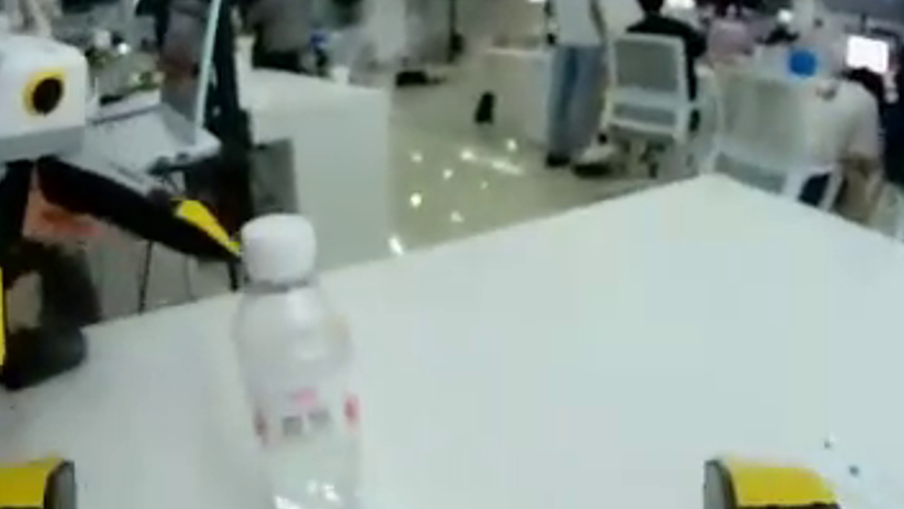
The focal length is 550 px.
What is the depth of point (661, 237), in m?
0.650
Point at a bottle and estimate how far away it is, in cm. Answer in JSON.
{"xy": [296, 371], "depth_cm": 24.5}
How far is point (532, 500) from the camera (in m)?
0.290
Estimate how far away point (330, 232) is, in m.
2.082
